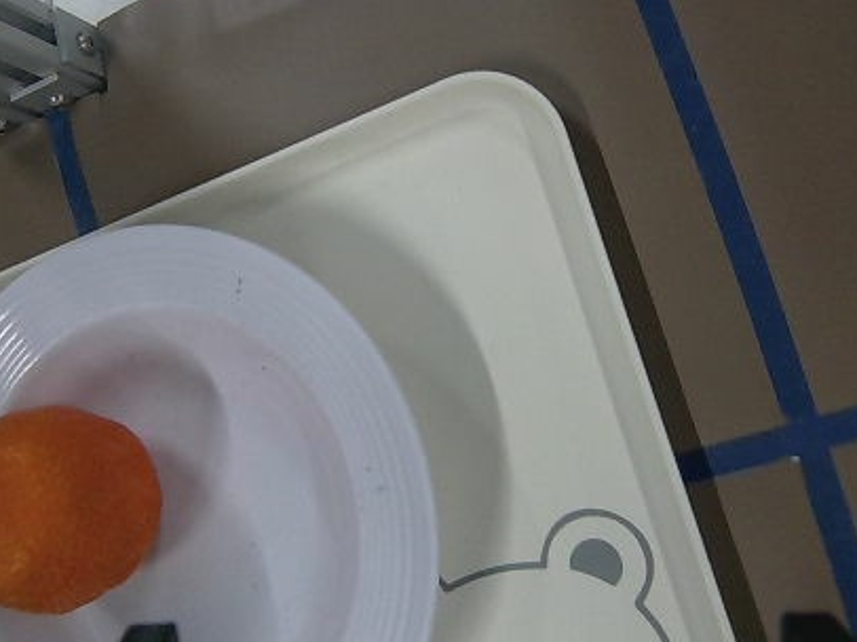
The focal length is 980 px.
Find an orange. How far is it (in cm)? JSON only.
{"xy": [47, 499], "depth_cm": 31.9}
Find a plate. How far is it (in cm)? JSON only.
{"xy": [292, 567], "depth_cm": 35.9}
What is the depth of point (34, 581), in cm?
31.8
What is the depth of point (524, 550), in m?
0.33
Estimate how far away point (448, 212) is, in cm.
34.9
